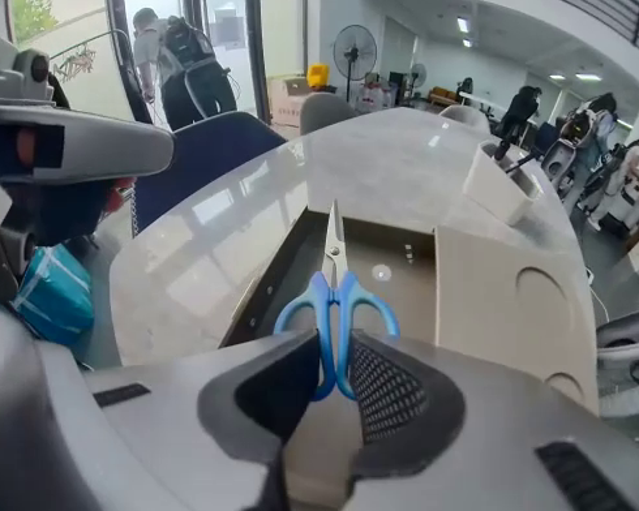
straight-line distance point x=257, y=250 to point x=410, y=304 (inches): 7
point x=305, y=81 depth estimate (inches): 84
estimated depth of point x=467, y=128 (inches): 22
